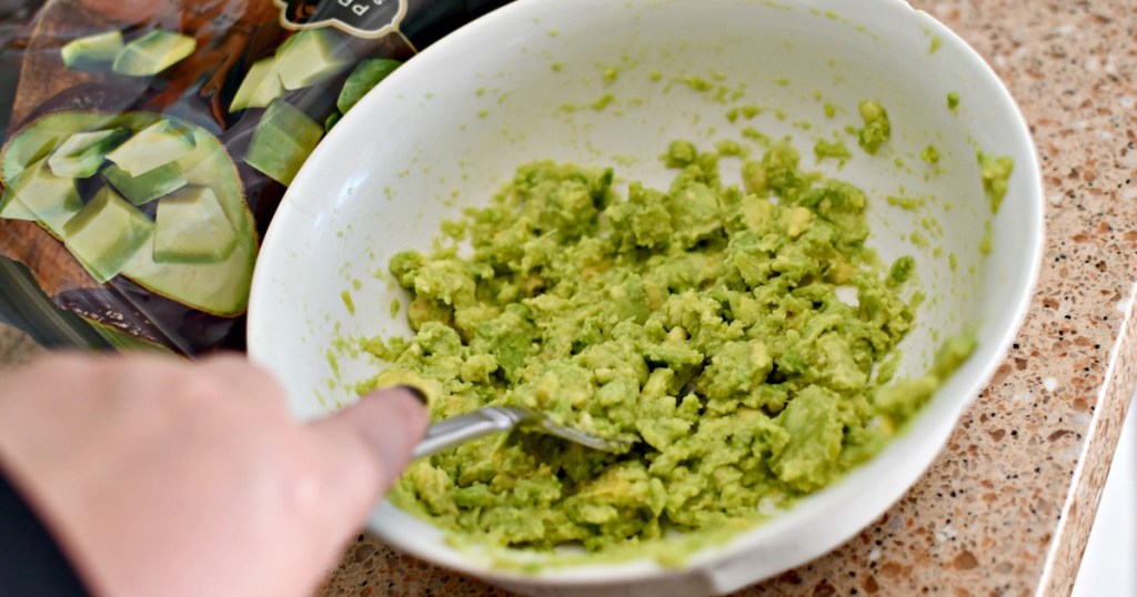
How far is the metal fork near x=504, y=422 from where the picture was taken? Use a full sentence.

In this image, the depth of the metal fork near x=504, y=422 is roughly 39.6 centimeters.

